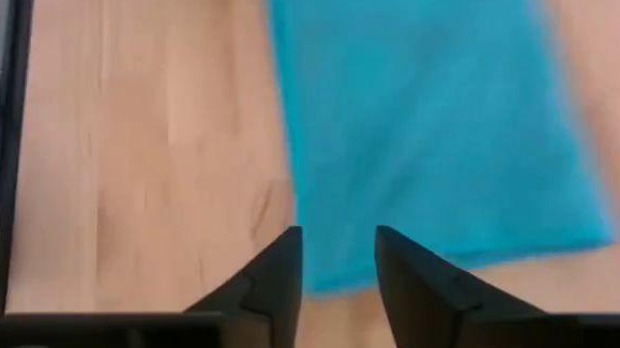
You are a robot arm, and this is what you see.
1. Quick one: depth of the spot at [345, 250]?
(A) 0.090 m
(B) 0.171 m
(B) 0.171 m
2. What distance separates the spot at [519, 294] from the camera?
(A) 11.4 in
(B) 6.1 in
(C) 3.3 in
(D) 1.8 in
(B) 6.1 in
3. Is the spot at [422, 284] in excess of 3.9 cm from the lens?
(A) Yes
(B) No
(A) Yes
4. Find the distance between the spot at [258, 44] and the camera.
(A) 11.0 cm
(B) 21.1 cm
(B) 21.1 cm
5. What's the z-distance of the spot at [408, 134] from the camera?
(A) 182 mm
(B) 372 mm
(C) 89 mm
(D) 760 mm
(A) 182 mm
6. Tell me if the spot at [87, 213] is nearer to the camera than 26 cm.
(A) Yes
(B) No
(A) Yes
